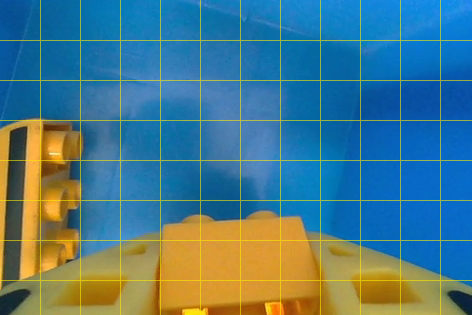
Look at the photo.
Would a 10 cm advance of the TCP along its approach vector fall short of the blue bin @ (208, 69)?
no
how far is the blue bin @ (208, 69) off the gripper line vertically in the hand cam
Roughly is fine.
up: 3 cm
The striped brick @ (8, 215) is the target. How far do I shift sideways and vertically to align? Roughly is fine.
left: 6 cm, then up: 0 cm
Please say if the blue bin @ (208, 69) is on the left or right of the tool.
left
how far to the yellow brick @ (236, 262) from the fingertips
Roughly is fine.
2 cm
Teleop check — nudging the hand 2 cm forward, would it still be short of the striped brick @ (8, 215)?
no
